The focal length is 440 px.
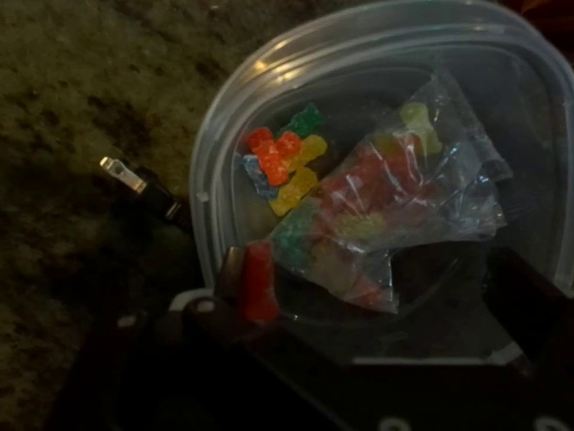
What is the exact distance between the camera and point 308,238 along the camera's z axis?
8.94 inches

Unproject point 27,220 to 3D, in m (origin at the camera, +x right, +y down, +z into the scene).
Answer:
(-0.132, 0.003, 0.222)

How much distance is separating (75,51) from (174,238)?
103 mm

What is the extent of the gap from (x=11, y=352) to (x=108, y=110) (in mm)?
148

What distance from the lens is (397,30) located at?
156 millimetres

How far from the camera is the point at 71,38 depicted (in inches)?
7.87

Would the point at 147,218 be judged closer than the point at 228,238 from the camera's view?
No

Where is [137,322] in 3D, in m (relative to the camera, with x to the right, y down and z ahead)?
(-0.037, 0.026, 0.107)

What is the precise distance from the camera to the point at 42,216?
223 mm

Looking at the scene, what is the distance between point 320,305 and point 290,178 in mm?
83

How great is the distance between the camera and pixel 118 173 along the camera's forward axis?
0.205m

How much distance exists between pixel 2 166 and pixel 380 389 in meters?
0.210

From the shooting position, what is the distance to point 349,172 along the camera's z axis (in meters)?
0.218

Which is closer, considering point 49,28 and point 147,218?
point 49,28

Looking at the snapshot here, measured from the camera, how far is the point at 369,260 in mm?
224

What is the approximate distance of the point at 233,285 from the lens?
5.08 inches

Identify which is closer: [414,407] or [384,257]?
[414,407]

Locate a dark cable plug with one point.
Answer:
[152, 195]
